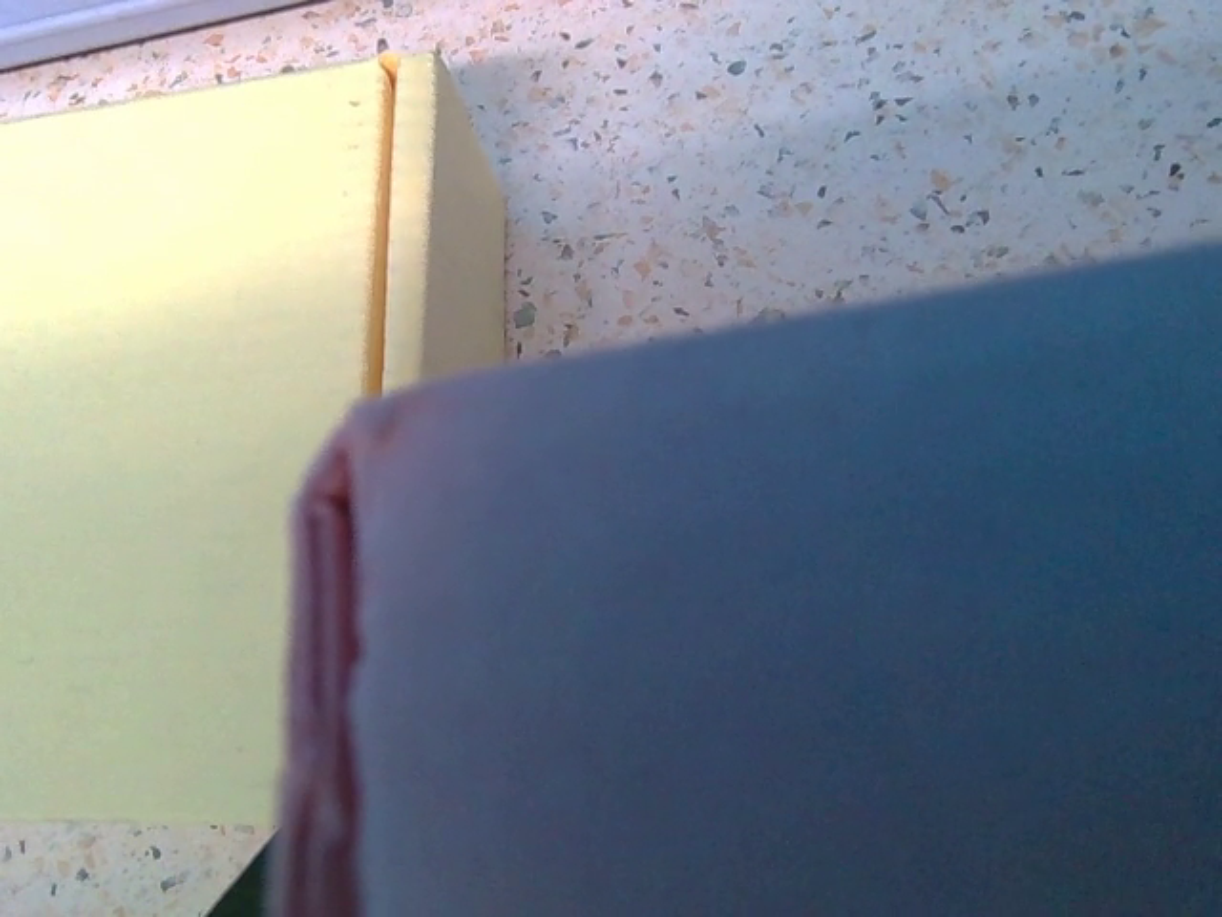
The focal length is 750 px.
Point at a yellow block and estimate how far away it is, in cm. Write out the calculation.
Location: (235, 258)
Edge pixels: (252, 83), (252, 822)
Span in the image = 822 - 83 = 739 px
Physical span ≈ 10.0 cm
Distance = focal length × physical span / span in the image = 750 × 10.0 / 739 = 10.1 cm
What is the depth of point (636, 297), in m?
0.14
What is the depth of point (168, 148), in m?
0.11
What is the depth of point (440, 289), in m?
0.10
